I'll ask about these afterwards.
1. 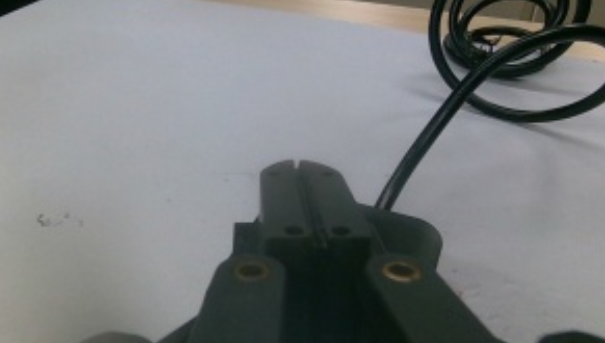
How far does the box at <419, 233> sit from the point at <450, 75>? Approximately 7.2 in
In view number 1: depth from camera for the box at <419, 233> Approximately 5.6 in
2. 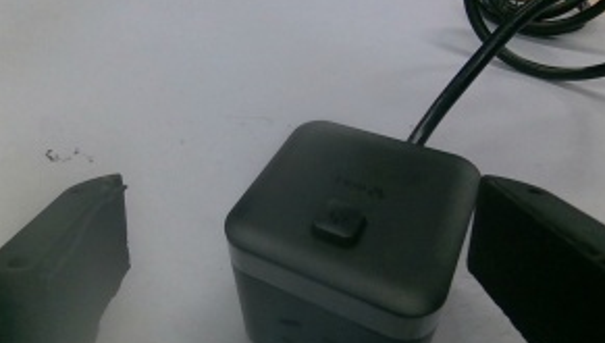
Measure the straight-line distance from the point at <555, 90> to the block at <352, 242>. Approximately 8.1 in
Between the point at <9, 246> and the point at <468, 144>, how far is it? Approximately 8.3 in
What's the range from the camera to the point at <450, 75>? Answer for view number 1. Approximately 11.7 in
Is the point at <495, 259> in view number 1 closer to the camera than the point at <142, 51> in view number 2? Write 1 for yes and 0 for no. 1
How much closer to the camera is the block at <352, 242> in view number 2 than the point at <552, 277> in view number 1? 3.3 in
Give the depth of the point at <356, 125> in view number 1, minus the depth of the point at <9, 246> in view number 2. 8.8 in
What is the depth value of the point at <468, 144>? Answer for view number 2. Approximately 9.2 in
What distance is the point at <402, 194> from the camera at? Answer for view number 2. Approximately 5.0 in
